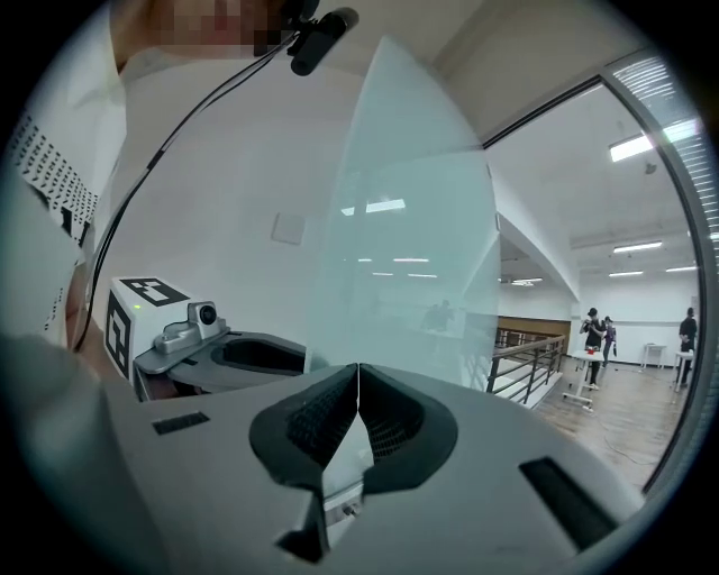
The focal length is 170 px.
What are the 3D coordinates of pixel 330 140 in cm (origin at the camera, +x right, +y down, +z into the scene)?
(-11.2, -53.7, 51.9)

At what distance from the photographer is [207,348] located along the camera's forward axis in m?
0.103

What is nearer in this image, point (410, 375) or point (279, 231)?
point (410, 375)

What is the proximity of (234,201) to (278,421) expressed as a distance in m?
0.622

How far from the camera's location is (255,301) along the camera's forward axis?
482mm

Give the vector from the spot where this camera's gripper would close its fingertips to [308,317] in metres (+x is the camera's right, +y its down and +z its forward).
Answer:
(-0.166, 0.056, 0.434)

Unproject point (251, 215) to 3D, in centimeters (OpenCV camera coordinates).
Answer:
(-34.4, -21.8, 45.8)

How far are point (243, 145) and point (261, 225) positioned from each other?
0.316 metres

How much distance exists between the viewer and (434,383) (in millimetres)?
78

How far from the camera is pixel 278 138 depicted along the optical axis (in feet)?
1.497

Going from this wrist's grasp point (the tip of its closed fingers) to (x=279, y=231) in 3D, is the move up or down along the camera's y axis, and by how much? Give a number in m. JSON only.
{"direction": "up", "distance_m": 0.218}

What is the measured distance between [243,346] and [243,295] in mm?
432

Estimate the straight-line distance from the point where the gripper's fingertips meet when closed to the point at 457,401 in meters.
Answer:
0.068

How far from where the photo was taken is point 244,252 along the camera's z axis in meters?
0.461

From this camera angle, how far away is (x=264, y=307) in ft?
1.613

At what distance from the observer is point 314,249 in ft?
1.748

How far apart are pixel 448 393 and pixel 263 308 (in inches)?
21.63

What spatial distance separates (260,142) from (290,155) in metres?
0.128

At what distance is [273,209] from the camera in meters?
0.480

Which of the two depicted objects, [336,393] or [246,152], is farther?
[246,152]

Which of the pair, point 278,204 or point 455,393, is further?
point 278,204

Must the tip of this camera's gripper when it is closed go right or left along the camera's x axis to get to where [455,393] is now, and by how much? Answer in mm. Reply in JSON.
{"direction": "right", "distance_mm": 52}

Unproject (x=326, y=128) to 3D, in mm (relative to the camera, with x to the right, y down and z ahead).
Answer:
(-132, -598, 509)

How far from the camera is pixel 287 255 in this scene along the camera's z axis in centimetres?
50.6
